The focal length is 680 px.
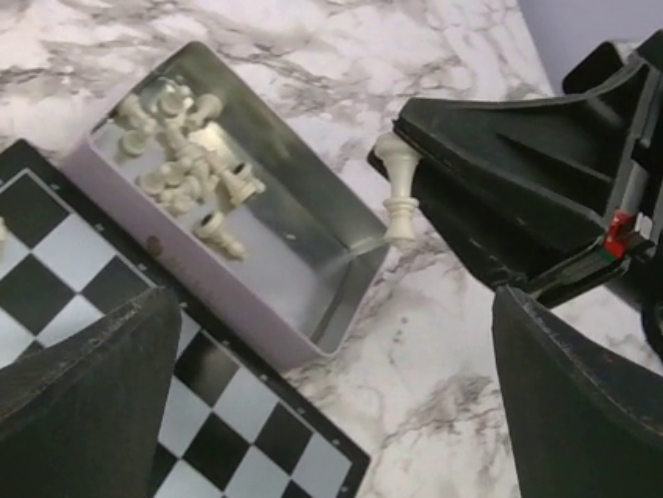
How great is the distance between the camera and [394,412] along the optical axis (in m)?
0.49

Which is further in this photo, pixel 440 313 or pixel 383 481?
pixel 440 313

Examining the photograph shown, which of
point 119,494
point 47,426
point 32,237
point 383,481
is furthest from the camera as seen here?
point 383,481

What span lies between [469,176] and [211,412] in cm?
22.1

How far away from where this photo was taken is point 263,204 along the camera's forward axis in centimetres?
47.1

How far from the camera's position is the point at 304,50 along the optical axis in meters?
0.55

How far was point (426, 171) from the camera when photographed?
0.822 feet

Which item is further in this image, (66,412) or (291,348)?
(291,348)

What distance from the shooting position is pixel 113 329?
0.386ft

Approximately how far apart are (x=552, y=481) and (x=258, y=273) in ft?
1.17

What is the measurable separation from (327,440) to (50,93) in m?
0.27

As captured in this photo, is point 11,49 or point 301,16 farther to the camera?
point 301,16

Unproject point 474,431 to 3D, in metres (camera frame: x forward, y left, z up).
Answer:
(0.531, -0.112, -0.142)

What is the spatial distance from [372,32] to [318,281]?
266mm

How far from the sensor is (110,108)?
37.4 centimetres

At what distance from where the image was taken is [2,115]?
0.38 meters

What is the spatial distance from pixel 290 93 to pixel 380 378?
0.23m

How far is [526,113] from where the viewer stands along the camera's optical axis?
0.831ft

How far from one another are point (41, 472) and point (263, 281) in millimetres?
363

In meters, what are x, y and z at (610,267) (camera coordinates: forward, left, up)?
(0.236, -0.099, -0.006)

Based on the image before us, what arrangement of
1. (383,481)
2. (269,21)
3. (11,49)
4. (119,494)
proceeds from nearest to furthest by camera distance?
(119,494), (11,49), (383,481), (269,21)

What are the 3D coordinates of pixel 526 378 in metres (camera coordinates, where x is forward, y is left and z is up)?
(0.119, -0.034, -0.023)

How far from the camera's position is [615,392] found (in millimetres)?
87
